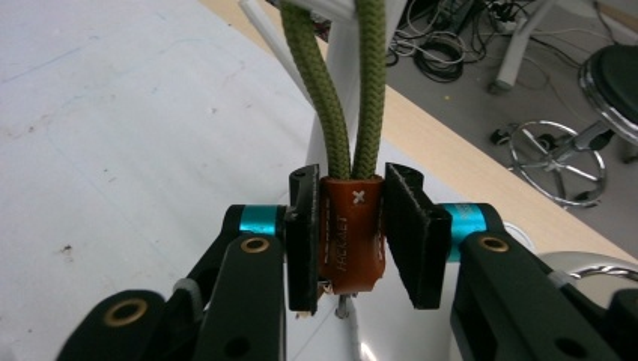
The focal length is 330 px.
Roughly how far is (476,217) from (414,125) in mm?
285

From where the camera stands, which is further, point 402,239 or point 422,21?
point 422,21

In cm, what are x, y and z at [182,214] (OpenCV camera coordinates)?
(-10.4, 2.6, 24.9)

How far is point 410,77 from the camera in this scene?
130.1 centimetres

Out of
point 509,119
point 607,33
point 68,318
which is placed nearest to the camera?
point 68,318

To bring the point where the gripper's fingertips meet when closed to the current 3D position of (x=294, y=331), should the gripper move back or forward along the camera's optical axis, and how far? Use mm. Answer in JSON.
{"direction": "forward", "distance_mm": 109}

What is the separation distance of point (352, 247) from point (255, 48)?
1.001ft

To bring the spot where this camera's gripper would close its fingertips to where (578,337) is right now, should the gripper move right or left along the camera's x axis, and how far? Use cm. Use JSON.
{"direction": "right", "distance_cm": 2.8}

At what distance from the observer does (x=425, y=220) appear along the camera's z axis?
2.93 inches

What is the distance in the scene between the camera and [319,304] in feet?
0.763

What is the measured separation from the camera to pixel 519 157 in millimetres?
1119

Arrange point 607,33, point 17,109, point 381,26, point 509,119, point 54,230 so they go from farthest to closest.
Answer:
1. point 607,33
2. point 509,119
3. point 17,109
4. point 54,230
5. point 381,26

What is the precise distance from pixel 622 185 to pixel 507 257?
1556mm

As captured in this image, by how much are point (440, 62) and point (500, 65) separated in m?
0.294

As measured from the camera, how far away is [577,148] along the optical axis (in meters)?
0.944

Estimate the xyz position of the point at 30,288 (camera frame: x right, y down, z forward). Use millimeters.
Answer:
(-187, 70, 211)

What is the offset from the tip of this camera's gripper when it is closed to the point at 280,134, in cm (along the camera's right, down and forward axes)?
(-4.4, -4.8, 18.6)

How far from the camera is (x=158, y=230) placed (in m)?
0.241

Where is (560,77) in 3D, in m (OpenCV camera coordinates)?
(1.071, -0.455, 1.438)

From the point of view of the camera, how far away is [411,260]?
82mm

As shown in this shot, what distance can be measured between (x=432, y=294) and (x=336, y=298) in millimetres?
169

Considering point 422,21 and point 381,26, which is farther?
point 422,21

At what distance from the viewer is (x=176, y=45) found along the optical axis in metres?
0.333

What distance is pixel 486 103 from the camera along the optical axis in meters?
1.291

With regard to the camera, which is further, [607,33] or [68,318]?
[607,33]

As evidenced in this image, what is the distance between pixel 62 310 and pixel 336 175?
0.216m

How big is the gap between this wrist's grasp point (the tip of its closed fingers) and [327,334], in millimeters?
150
